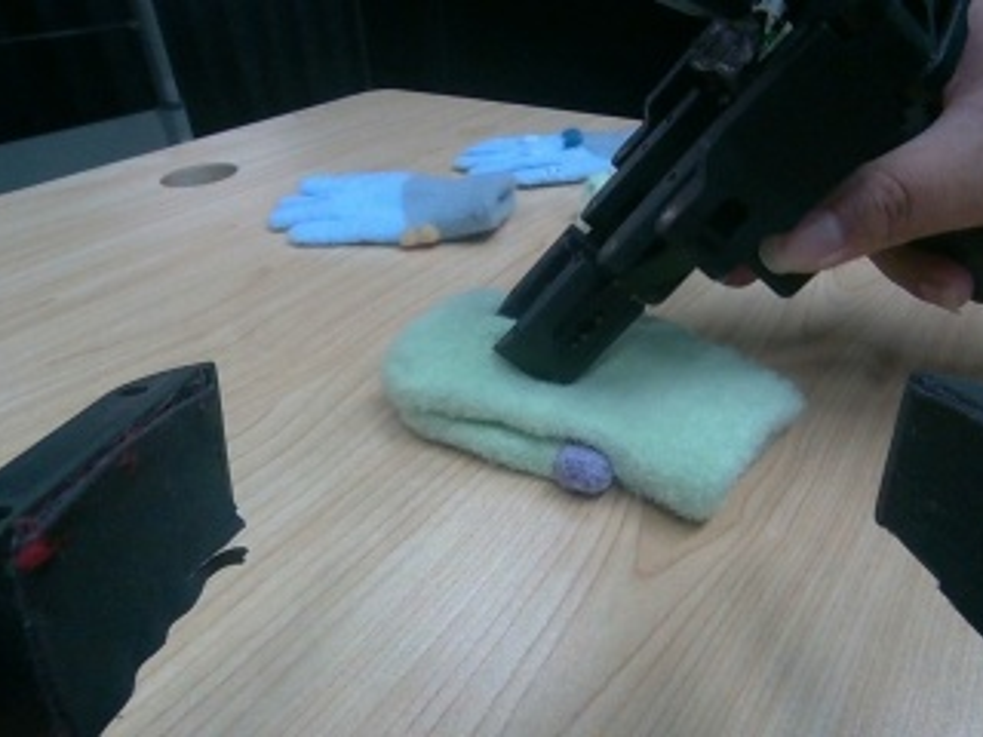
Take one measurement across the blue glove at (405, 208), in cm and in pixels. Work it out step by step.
Physical size ≈ 12.7 cm
Endpoints: (274, 208), (511, 208)
Size in the image = 511 − 274 = 237 px
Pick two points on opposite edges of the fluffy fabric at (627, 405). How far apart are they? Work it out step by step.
Physical size ≈ 10.9 cm
Endpoints: (398, 339), (763, 445)
Size in the image = √((763 − 398)² + (445 − 339)²) = 380 px
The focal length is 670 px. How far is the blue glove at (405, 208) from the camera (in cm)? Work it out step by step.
Distance = focal length × physical size ÷ size in the image = 670 × 12.7 ÷ 237 = 35.9 cm
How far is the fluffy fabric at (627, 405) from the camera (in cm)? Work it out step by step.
Distance = focal length × physical size ÷ size in the image = 670 × 10.9 ÷ 380 = 19.2 cm
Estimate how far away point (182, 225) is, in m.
0.363
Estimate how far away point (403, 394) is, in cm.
19.4
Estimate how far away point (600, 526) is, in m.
0.172
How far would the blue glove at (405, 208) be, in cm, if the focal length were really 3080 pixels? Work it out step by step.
Distance = focal length × physical size ÷ size in the image = 3080 × 12.7 ÷ 237 = 165.0 cm
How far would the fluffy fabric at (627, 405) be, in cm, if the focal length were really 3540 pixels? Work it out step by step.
Distance = focal length × physical size ÷ size in the image = 3540 × 10.9 ÷ 380 = 101.5 cm
